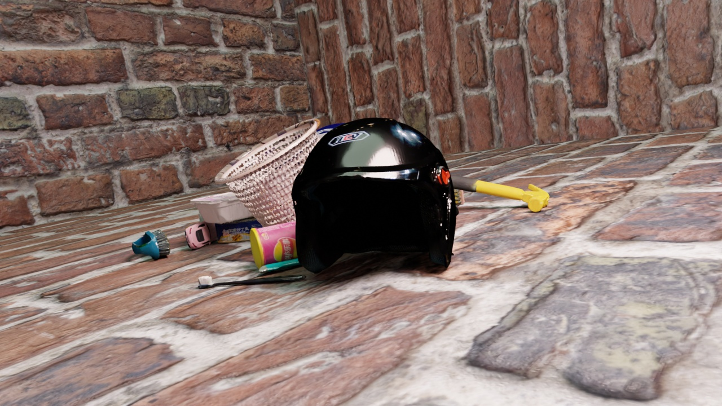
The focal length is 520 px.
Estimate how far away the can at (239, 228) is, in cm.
120.0
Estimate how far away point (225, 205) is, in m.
1.166
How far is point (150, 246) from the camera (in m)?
1.113
